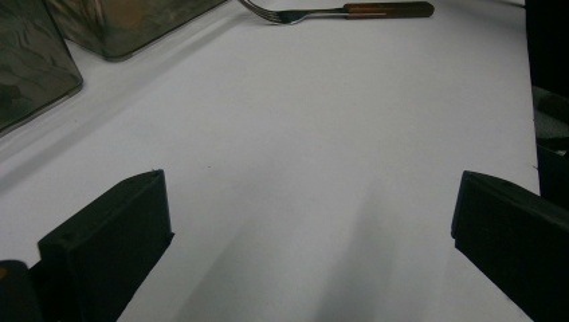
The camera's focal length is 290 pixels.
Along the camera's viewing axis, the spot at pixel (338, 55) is 23.0 centimeters out.
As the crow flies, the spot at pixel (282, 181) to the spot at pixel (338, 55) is 13.3 centimeters.
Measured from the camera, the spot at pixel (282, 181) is 14.8 centimeters away.
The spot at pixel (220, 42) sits 22.1 centimeters from the camera.
